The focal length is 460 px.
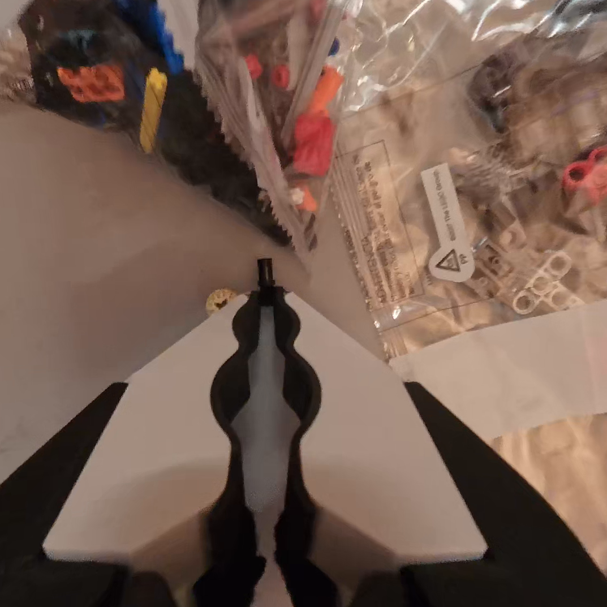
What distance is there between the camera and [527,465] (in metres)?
0.169

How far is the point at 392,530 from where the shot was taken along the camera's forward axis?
0.214ft

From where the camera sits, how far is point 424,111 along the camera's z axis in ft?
0.521

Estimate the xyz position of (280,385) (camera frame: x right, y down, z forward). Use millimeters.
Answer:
(-10, 31, 163)

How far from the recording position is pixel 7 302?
0.155m

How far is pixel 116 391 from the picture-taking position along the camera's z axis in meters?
0.088

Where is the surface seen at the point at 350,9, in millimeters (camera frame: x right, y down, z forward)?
(13, -93, 157)

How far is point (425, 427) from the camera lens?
0.278 ft

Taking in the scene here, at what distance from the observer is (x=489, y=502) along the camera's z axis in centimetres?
7.1

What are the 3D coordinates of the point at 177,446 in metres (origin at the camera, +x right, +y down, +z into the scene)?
(-0.023, 0.026, 0.076)

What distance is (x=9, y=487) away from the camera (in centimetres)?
6.6

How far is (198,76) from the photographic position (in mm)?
80
